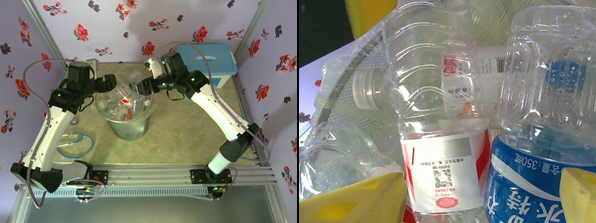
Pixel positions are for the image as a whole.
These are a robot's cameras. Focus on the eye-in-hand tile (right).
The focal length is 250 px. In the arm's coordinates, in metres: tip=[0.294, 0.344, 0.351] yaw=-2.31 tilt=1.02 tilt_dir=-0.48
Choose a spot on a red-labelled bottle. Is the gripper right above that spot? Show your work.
Red-labelled bottle: at (441, 176)
Spot straight below the gripper: (515, 194)
Error right in the picture ≈ -0.053 m
Error up in the picture ≈ 0.015 m
Picture right, in the arm's axes = (cos(yaw), sin(yaw)) = (cos(-2.31), sin(-2.31)) = (-0.674, -0.739)
Picture up, in the arm's axes = (-sin(yaw), cos(yaw)) = (0.739, -0.674)
Move = error right × picture right + error up × picture up = -0.053 × (-0.674, -0.739) + 0.015 × (0.739, -0.674) = (0.047, 0.029) m
Target = tip + move = (0.294, 0.344) + (0.047, 0.029) = (0.341, 0.373) m
Length of the move = √(0.047² + 0.029²) = 0.055 m
Lined up (within 0.02 m)? 0.055 ≥ 0.02, so no
